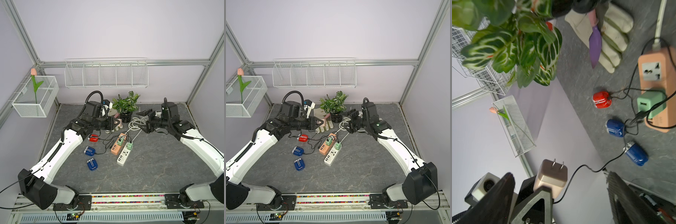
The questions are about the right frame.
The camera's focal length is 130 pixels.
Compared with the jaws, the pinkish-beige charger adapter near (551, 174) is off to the left.
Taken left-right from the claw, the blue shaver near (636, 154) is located 23.4 centimetres right.
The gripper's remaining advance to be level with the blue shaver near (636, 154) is 22.7 centimetres.
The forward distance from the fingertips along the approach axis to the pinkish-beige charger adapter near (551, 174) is 5.6 centimetres.
